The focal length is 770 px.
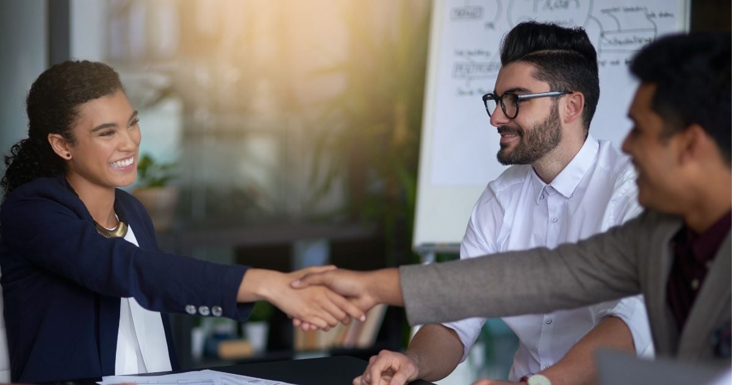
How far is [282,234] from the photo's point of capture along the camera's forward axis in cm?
430

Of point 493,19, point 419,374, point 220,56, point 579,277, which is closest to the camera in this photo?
point 579,277

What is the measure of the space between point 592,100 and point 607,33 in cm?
113

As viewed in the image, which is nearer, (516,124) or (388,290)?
(388,290)

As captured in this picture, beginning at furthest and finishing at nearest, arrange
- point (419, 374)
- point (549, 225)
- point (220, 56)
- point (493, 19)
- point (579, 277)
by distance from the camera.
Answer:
point (220, 56), point (493, 19), point (549, 225), point (419, 374), point (579, 277)

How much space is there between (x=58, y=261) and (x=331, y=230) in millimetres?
2754

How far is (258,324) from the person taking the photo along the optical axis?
170 inches

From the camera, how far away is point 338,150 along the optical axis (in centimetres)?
464

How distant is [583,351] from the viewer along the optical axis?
65.0 inches

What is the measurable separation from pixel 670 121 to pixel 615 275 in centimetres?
33

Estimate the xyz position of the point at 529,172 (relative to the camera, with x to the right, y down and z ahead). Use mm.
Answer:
(470, -57, 2211)

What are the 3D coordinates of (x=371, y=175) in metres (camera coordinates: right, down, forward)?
(0.04, -0.10, 4.68)

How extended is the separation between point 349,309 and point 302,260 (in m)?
2.88

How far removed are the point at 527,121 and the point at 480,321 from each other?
1.85 ft

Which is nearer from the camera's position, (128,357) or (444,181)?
(128,357)

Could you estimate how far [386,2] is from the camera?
4625 millimetres

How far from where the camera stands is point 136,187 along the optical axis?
392cm

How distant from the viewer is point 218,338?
4199mm

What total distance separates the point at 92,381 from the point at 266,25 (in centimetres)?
334

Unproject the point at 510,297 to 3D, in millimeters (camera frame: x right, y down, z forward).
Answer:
(261, 189, 1389)

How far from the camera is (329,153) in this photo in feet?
15.3

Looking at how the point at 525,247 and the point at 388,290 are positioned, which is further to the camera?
the point at 525,247

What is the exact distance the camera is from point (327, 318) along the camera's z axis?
1640mm
